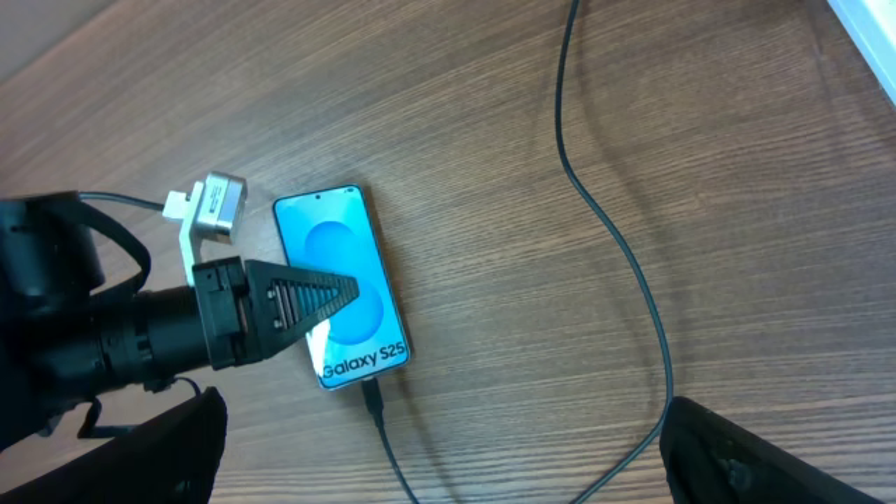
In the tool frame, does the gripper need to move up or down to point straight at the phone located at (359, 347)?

down

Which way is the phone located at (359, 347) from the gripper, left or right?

left

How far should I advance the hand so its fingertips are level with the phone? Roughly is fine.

205 mm

